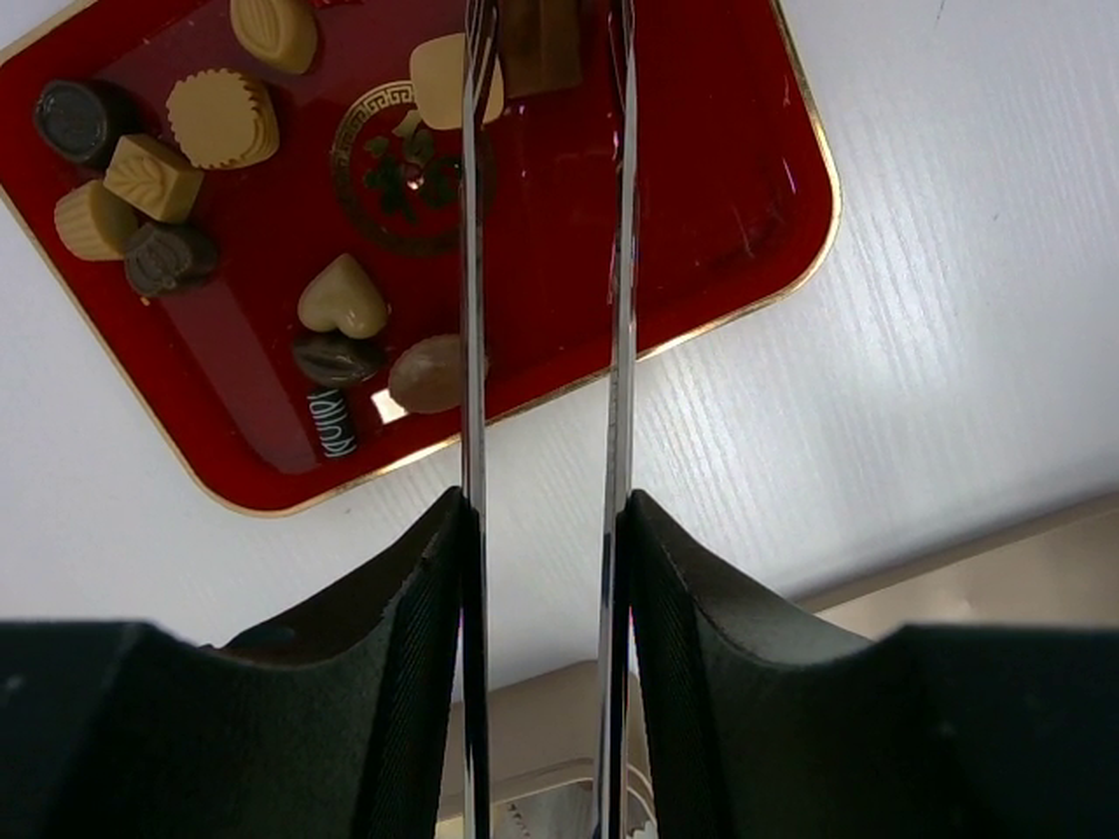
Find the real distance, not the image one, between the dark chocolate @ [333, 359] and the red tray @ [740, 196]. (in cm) 14.8 cm
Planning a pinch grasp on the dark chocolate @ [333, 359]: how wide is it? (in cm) 1.9 cm wide.
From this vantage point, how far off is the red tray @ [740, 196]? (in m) About 0.223 m from the camera.
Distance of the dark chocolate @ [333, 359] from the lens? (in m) 0.238 m.
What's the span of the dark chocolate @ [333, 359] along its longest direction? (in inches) Roughly 1.2 in.
